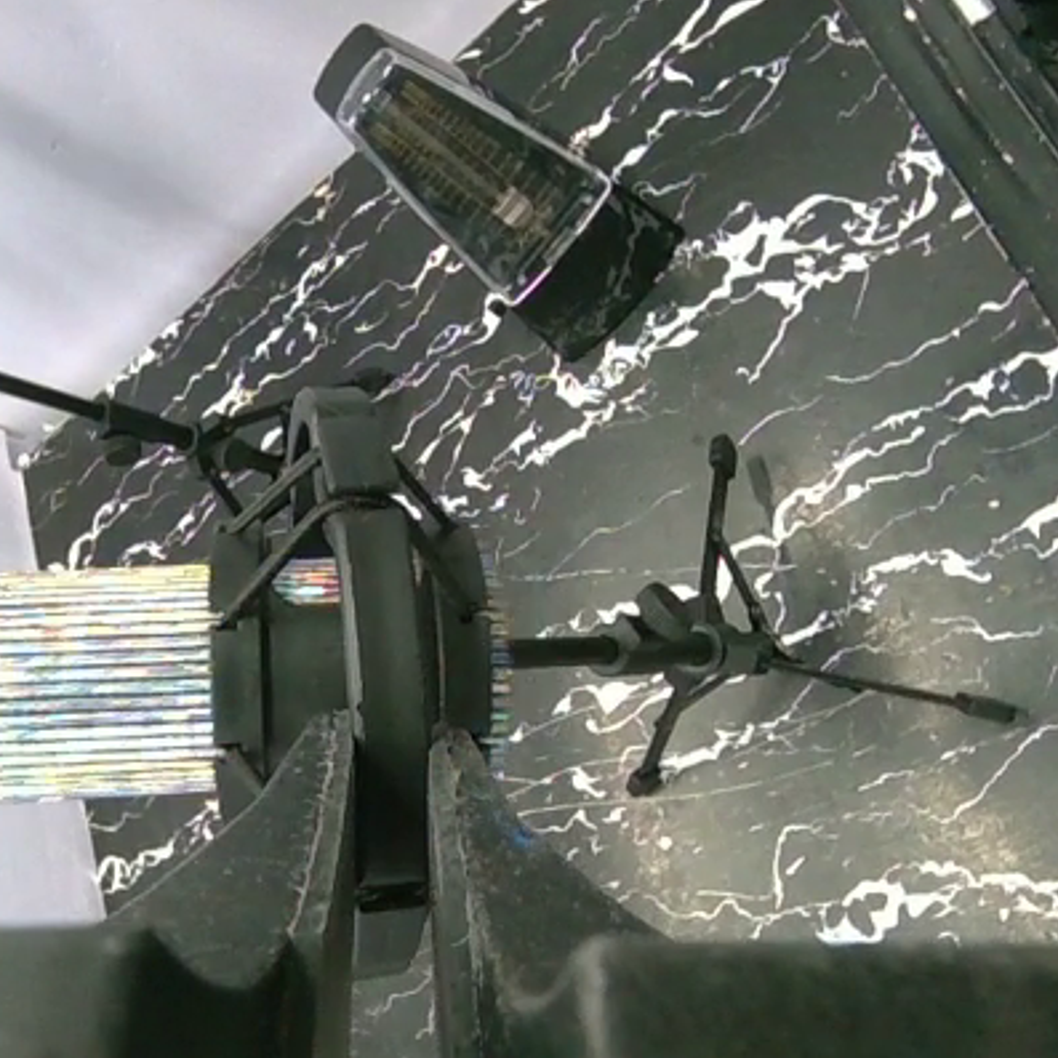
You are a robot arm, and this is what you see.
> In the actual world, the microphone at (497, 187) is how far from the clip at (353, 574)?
About 40.8 cm.
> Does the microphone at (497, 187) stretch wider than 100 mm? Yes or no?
No.
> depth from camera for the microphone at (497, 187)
About 49.4 cm.
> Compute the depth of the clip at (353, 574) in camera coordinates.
About 14.1 cm.
